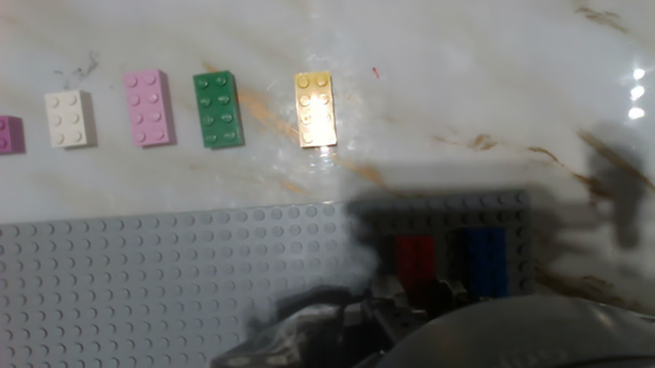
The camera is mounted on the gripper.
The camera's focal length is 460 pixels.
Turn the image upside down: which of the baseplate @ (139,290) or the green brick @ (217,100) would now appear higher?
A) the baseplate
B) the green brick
A) the baseplate

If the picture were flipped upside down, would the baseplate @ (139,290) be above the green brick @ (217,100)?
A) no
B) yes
B) yes

